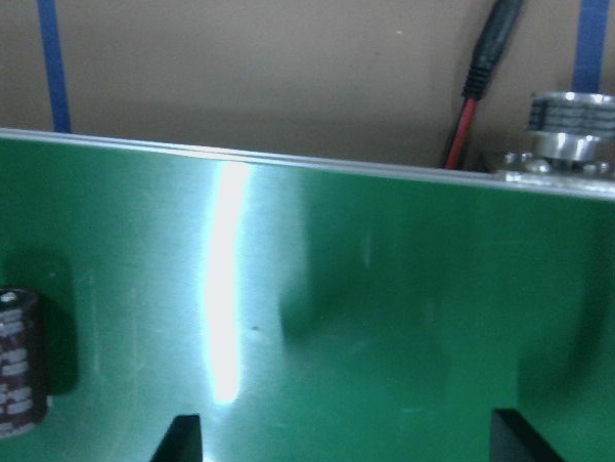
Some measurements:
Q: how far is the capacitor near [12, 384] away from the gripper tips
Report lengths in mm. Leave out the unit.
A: 124
